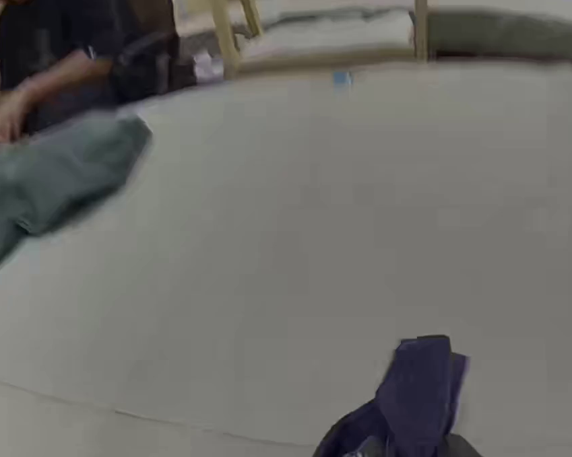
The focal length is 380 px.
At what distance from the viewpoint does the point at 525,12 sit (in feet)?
3.184

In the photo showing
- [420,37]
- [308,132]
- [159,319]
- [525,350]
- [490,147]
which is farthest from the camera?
[420,37]

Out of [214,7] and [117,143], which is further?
[214,7]

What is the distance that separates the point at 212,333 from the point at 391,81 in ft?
1.354

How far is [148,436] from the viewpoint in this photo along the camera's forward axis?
0.193 meters

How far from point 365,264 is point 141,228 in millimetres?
227

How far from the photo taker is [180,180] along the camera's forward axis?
1.354 ft

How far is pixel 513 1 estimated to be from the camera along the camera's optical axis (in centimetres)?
114.3

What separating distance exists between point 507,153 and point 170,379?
0.322 meters

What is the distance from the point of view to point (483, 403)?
0.150 metres

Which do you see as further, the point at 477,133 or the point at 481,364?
the point at 477,133

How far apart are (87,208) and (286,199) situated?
267mm

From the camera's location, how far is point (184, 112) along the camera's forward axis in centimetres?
59.8

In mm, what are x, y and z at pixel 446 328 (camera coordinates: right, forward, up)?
(85, 189, -54)

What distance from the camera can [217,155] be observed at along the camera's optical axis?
1.428 ft

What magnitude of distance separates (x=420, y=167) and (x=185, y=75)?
115.1cm

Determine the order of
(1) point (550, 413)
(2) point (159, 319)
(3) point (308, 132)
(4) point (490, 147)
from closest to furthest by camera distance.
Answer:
(1) point (550, 413), (2) point (159, 319), (4) point (490, 147), (3) point (308, 132)

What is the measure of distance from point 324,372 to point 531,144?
11.19 inches

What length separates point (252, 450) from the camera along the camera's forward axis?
0.560 feet

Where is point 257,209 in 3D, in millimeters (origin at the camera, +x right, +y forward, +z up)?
(-24, 326, 16)

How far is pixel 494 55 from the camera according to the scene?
1.062m

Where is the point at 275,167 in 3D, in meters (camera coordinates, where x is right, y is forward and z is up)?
(-0.012, 0.374, 0.058)

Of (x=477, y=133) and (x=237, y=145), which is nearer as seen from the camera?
(x=477, y=133)
